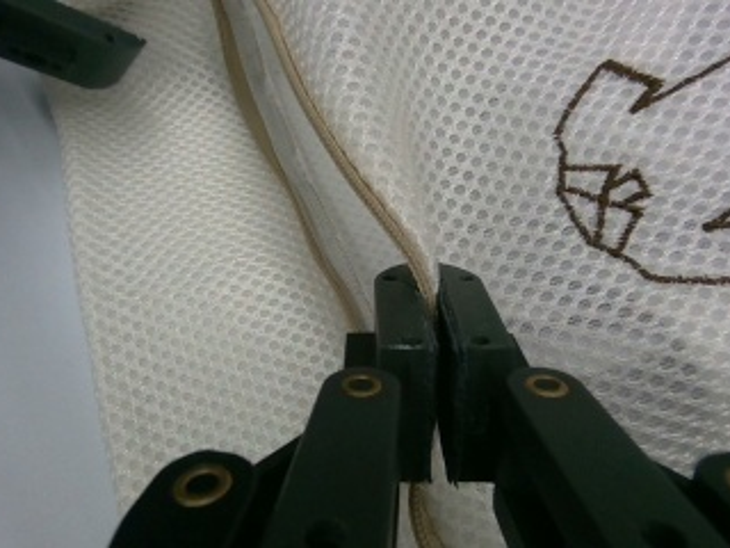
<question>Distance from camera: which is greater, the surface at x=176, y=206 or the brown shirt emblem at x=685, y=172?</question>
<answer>the surface at x=176, y=206</answer>
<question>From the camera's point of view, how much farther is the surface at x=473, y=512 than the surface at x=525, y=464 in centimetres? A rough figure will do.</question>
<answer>about 3 cm</answer>
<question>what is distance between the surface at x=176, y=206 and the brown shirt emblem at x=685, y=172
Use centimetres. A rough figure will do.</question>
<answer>about 14 cm</answer>
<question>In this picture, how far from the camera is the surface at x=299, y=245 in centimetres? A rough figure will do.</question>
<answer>about 15 cm</answer>
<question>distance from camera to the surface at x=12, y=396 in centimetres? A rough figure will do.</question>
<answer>about 14 cm</answer>
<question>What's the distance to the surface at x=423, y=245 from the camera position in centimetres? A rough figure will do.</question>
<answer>about 9 cm</answer>
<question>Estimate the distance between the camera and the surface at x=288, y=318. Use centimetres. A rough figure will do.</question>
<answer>about 14 cm</answer>
